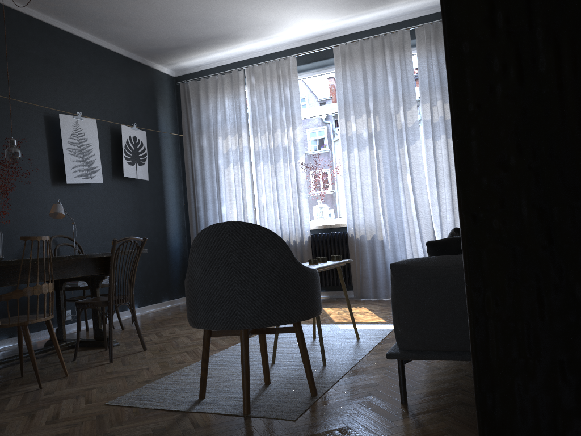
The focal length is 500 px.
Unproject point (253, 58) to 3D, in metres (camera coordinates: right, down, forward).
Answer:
(-0.45, -2.04, 6.13)

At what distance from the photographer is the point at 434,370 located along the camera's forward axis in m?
2.53

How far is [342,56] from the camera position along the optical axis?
5.44m

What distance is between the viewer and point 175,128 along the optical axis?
6533 mm

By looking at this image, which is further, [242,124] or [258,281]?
[242,124]

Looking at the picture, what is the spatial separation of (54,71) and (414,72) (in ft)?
12.2

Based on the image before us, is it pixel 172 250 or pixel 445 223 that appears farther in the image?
pixel 172 250

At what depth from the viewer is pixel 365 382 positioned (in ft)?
7.92

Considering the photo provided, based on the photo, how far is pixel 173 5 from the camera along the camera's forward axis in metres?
4.76

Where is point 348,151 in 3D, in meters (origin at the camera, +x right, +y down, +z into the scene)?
(0.62, -0.81, 5.43)

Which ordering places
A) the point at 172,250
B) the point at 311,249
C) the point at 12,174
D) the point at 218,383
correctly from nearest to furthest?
the point at 218,383 → the point at 12,174 → the point at 311,249 → the point at 172,250

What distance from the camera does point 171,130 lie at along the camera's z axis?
6442 mm

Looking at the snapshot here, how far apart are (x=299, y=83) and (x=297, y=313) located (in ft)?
14.7

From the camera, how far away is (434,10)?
5.25 m

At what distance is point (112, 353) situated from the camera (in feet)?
10.8

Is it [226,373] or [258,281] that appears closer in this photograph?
[258,281]

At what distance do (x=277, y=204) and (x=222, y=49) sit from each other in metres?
1.95

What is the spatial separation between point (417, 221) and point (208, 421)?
3.62 metres

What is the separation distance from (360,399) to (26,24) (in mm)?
4446

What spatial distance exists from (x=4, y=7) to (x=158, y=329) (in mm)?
3126

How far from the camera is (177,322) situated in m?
4.81

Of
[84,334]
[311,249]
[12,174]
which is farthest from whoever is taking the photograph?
[311,249]

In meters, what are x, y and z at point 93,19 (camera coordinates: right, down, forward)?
(-1.92, -2.02, 4.90)
